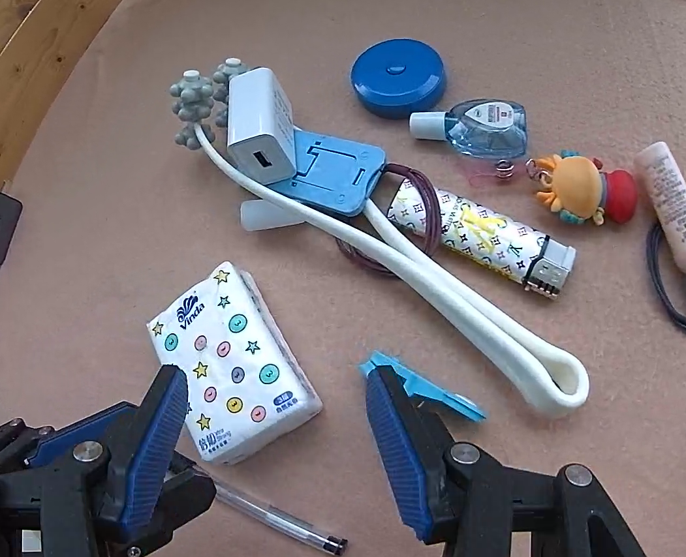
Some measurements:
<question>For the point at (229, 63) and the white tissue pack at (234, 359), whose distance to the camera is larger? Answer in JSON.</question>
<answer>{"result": "point at (229, 63)"}</answer>
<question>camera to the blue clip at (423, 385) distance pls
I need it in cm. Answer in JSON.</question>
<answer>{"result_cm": 14.4}</answer>
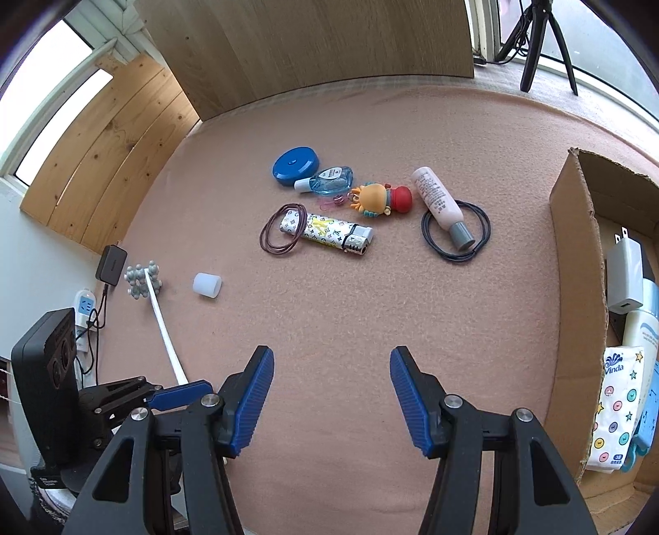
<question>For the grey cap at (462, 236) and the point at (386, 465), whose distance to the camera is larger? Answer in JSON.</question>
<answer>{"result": "grey cap at (462, 236)"}</answer>
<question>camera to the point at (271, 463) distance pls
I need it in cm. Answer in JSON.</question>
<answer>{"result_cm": 15.8}</answer>
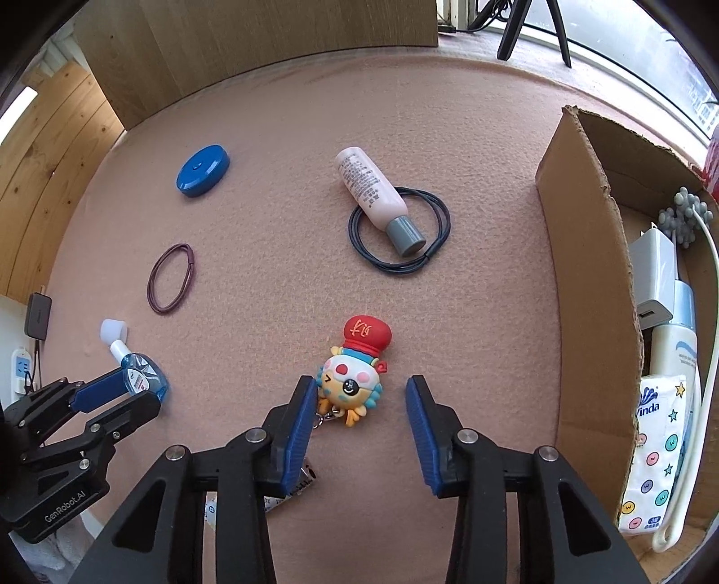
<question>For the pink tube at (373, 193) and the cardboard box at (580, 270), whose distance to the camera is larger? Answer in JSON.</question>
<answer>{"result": "pink tube"}</answer>
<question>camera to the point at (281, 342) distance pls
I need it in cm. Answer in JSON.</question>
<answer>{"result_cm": 13.9}</answer>
